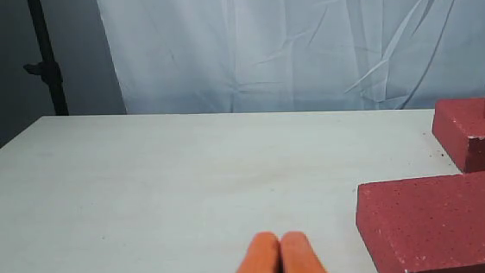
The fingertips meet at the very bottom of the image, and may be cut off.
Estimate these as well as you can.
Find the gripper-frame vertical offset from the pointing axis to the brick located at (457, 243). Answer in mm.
109 down
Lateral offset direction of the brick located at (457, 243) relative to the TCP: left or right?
right
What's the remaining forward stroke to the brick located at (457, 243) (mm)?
183
